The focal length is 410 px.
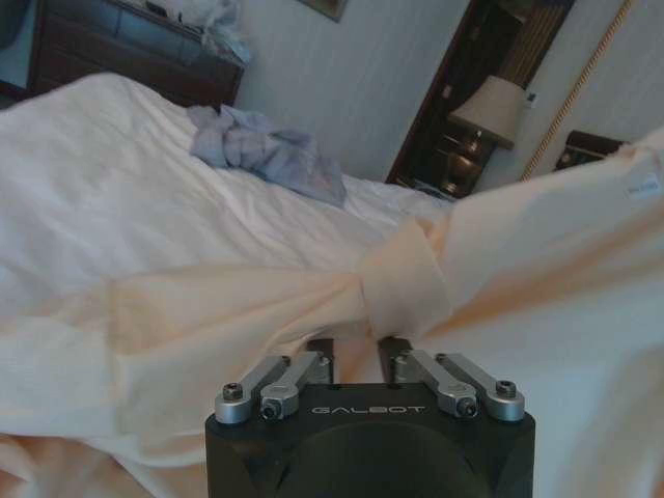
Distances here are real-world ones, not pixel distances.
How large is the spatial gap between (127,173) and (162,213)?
0.13 m

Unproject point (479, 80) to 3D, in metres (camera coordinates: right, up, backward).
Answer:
(1.208, 1.453, -3.389)

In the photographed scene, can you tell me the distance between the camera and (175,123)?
109.3 cm

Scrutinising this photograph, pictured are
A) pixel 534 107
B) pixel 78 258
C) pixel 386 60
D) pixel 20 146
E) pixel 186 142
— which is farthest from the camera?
pixel 386 60

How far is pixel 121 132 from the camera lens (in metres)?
0.83

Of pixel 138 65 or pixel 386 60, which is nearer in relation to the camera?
pixel 138 65

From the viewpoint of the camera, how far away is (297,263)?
594 millimetres

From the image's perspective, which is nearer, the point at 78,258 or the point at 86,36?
the point at 78,258

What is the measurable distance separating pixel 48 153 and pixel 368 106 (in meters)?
3.17

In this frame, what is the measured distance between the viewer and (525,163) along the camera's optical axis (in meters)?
2.36

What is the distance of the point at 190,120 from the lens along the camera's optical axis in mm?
1210

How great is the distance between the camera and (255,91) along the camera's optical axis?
10.307 ft

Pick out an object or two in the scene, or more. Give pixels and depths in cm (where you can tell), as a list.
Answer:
- robe (399,285)
- grey-blue garment (265,156): 94.2 cm

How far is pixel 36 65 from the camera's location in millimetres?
2330

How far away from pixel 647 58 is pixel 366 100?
197.5 centimetres

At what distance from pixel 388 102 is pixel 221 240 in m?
3.26

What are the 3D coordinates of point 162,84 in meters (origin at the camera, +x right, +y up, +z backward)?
(-1.091, 1.074, -2.561)

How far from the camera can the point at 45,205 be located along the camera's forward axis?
43.3 centimetres
